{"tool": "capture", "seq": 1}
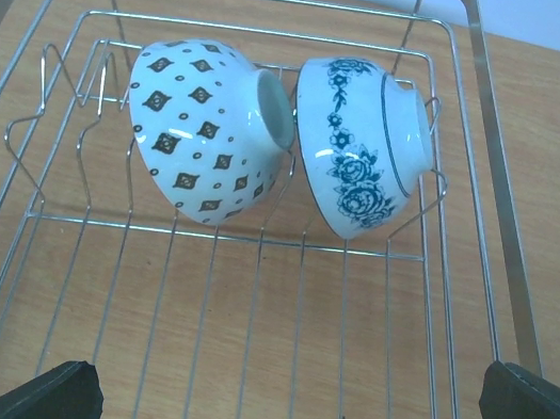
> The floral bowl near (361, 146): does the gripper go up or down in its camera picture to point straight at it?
Up.
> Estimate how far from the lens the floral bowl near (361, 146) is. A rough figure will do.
22 centimeters.
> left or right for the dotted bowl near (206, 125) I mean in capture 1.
Left.
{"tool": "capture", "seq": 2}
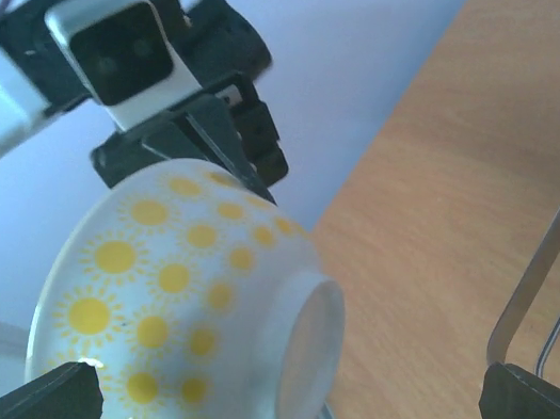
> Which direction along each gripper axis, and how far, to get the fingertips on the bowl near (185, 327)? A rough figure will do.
3 centimeters left, 1 centimeter up, 1 centimeter forward.
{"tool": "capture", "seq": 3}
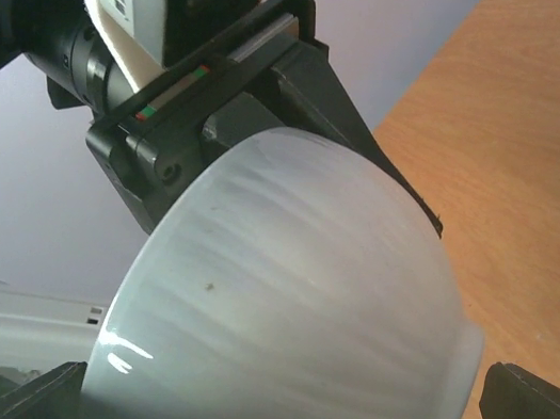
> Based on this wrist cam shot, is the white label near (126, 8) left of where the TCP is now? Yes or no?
Yes.
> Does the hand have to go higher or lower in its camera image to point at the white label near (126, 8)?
Up.
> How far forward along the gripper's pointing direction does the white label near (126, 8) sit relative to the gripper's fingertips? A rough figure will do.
4 centimeters.
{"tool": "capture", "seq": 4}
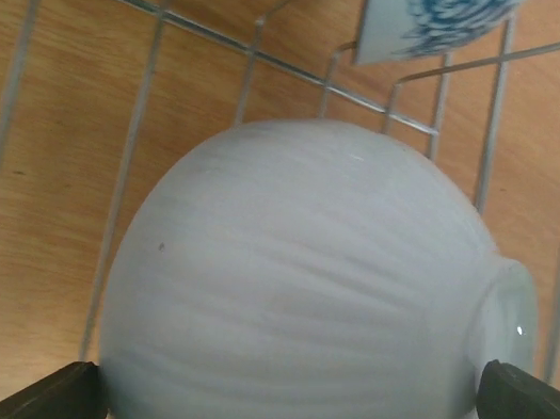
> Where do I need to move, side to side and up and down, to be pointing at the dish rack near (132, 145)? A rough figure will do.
6 centimeters left, 4 centimeters up.
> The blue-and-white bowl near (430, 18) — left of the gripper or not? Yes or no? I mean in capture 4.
No.
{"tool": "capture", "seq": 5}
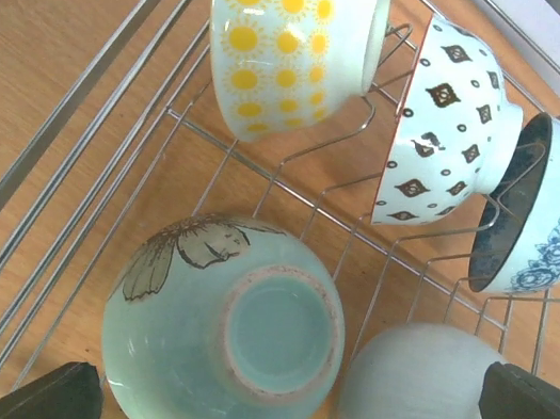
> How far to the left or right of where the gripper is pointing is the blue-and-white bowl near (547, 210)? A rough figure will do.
13 centimeters right.
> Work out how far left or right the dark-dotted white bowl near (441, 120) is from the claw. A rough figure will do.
6 centimeters right.
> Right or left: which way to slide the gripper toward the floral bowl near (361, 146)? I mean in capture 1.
Right.
